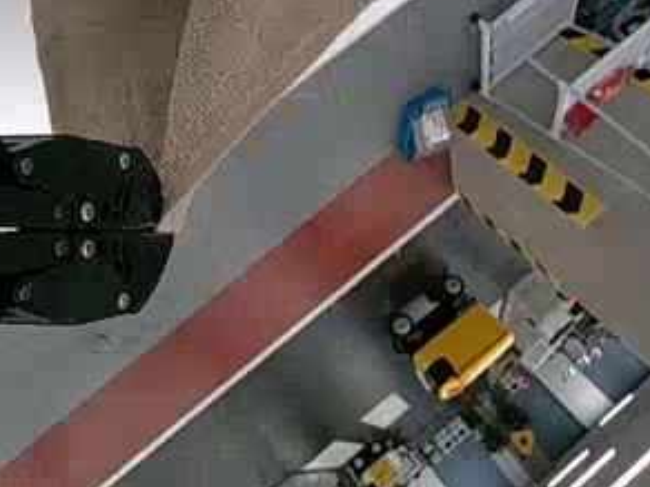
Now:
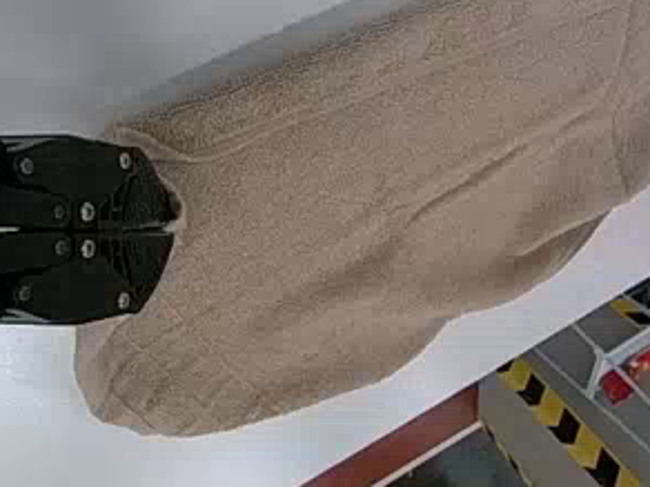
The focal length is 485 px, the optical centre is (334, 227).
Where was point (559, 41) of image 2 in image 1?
out of view
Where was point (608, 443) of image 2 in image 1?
[572, 174]
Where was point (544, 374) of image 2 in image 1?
[510, 125]
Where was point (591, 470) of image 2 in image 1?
[558, 202]
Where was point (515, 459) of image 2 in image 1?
[488, 215]
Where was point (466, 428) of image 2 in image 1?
[443, 201]
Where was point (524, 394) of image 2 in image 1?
[493, 150]
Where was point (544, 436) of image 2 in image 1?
[514, 184]
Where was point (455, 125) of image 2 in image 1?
out of view
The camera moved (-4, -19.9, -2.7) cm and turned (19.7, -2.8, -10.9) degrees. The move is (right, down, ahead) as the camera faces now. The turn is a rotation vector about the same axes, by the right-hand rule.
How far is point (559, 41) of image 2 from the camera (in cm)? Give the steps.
Same point in image 1: out of view, so can't triangulate
Depth by eye ≈ 29.9 cm
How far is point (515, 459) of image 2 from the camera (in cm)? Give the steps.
Same point in image 1: (488, 215)
Lens distortion: small
Without the rotation = (488, 215) rotated by (-19.7, 2.8, 10.9) degrees = (508, 423)
Disparity in y = 423 − 459 = -36 px
Pixels from centre = 423 − 227 = 196 px
Depth = (focal length × move down − pixels from centre × move ahead) / disparity = (485 × (-19.9) − 196 × (-2.7)) / (-36) = (-9651.5 − (-529.2)) / (-36) = -9122.3 / (-36) = 253.4 cm
